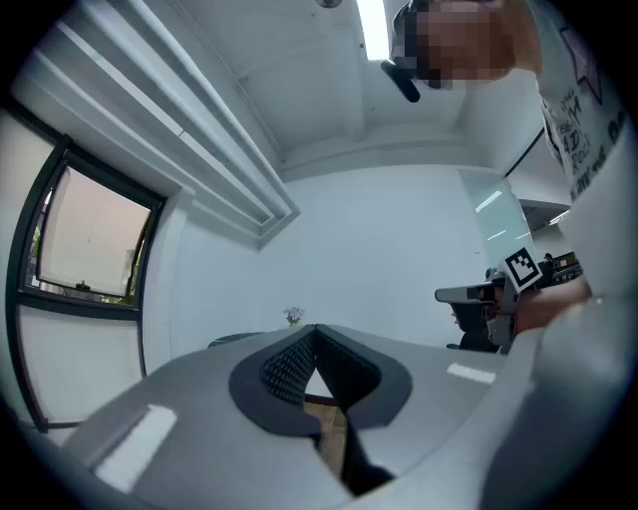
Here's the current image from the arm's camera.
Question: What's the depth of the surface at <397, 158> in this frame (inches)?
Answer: 67.6 inches

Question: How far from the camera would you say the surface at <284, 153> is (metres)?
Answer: 2.256 metres

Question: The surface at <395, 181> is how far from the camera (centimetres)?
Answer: 150.3 centimetres

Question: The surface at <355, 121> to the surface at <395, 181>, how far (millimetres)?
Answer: 1090 millimetres

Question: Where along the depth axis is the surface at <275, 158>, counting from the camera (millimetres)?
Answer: 2091 millimetres

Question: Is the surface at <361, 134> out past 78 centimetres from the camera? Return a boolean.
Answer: true

